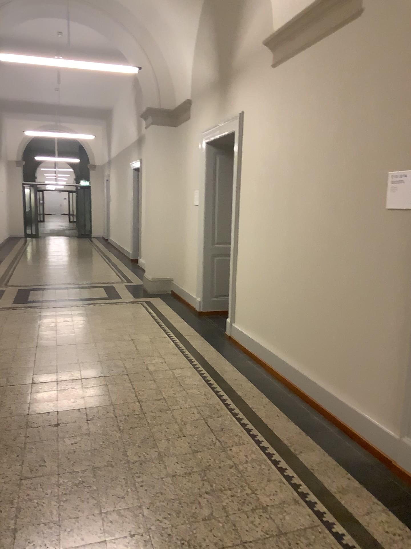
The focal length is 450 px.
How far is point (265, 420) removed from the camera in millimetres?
3252

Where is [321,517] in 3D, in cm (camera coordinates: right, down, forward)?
(58, 124, 226)

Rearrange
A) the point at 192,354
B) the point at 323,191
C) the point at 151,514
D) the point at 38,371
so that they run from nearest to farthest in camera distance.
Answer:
1. the point at 151,514
2. the point at 323,191
3. the point at 38,371
4. the point at 192,354

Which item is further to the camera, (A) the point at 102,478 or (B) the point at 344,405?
(B) the point at 344,405

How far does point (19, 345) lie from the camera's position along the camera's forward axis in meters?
4.71

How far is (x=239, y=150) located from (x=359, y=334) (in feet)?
8.72

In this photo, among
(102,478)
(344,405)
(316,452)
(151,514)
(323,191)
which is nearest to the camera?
(151,514)

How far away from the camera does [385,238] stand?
9.12ft

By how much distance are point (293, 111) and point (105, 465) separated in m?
3.06

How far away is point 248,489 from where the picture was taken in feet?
8.07

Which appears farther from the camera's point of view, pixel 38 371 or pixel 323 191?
pixel 38 371

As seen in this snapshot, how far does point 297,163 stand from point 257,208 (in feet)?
2.91

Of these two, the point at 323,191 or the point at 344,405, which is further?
the point at 323,191

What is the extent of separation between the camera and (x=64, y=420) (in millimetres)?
3162

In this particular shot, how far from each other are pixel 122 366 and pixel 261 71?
317 centimetres

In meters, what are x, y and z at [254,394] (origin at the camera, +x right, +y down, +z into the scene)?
(0.41, 1.03, 3.70)

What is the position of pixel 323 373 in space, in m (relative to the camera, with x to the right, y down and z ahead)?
(0.91, 0.80, 3.47)

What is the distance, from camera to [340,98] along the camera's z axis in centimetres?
321

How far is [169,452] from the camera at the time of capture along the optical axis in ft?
9.21

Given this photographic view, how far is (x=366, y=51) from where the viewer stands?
9.65 ft

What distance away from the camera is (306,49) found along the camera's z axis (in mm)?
3662

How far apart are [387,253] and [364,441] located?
1221mm

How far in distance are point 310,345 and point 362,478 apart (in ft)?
3.98
